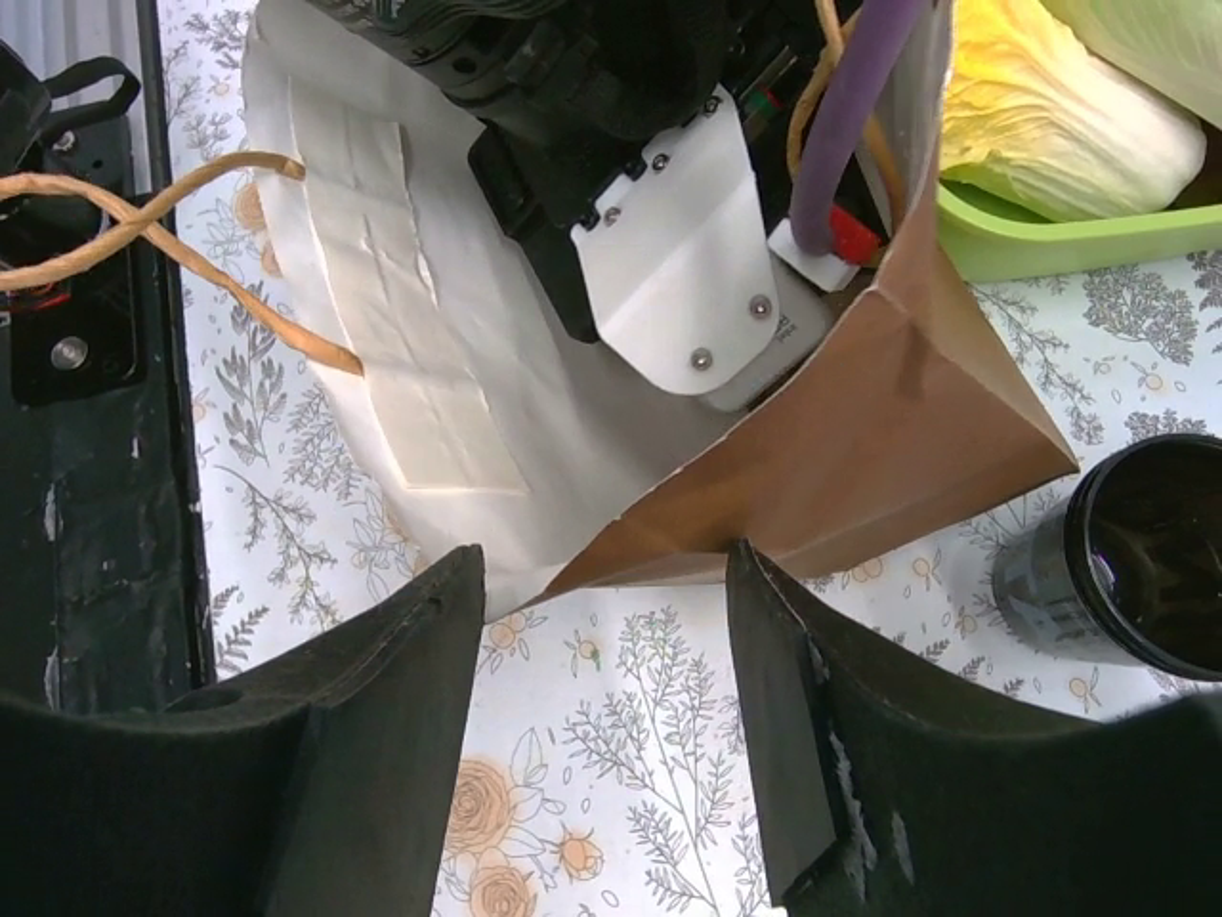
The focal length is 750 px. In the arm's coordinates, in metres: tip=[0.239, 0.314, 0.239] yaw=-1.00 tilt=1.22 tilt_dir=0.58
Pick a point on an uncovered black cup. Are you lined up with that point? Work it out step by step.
Uncovered black cup: at (1131, 572)
Where the gripper would land, going straight down: (620, 666)
Gap right in the picture ≈ 0.231 m
Gap up in the picture ≈ 0.038 m
Picture right, in the arm's axes = (cos(yaw), sin(yaw)) = (cos(-1.00), sin(-1.00)) = (0.540, -0.841)
Picture up, in the arm's axes = (-sin(yaw), cos(yaw)) = (0.841, 0.540)
Move = gap right · picture right + gap up · picture up = 0.231 · (0.540, -0.841) + 0.038 · (0.841, 0.540) = (0.157, -0.174) m
Goal = tip + move = (0.239, 0.314) + (0.157, -0.174) = (0.396, 0.140) m
Distance to move = √(0.157² + (-0.174)²) = 0.234 m
Lined up (within 0.02 m)? 0.234 ≥ 0.02, so no
